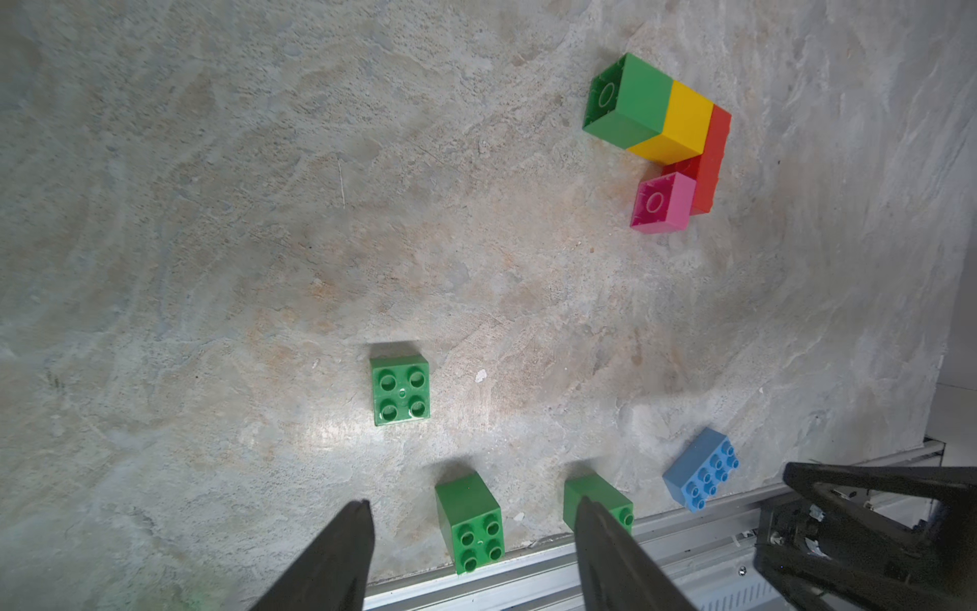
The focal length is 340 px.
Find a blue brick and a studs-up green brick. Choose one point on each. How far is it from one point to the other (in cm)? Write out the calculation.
Blue brick: at (703, 465), depth ≈ 29.8 cm
Studs-up green brick: at (469, 514), depth ≈ 20.3 cm
Difference in the image plane ≈ 20.5 cm
Depth difference = 29.8 - 20.3 = 9.5 cm
Straight-line distance = sqrt(difference in the image plane^2 + depth difference^2) = sqrt(20.5^2 + 9.5^2) = 22.6 cm
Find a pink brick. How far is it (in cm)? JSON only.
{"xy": [663, 202], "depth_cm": 23.5}
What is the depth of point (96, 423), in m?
0.159
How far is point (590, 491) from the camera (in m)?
0.258
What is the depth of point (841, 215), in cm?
34.9
